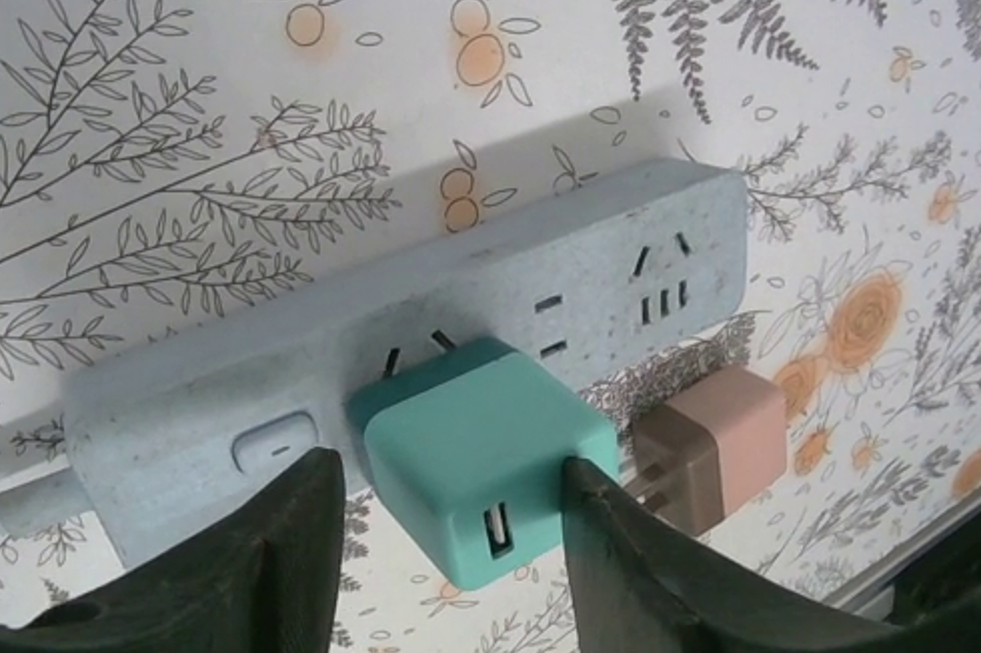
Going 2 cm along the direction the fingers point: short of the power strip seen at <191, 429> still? No.
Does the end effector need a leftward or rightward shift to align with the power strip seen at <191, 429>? Left, as far as I can tell.
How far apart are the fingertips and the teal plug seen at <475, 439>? My estimate: 0.008 m.
